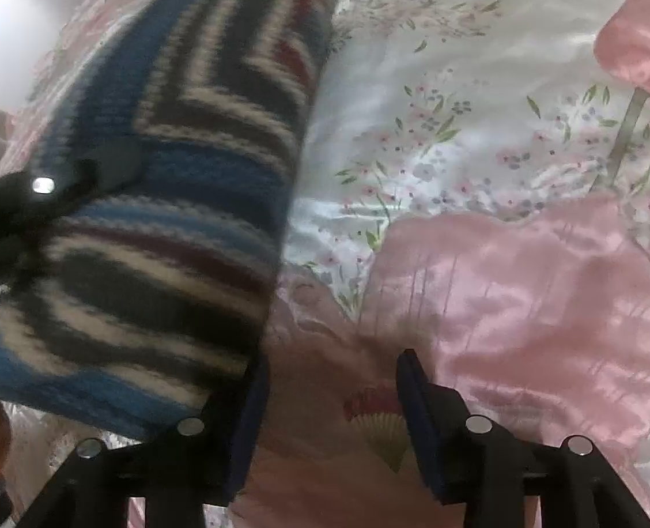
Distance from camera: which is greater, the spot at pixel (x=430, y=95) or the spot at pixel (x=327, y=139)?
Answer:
The spot at pixel (x=327, y=139).
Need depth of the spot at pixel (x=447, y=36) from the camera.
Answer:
About 14.8 cm.
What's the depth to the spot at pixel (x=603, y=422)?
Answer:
About 7.4 cm.
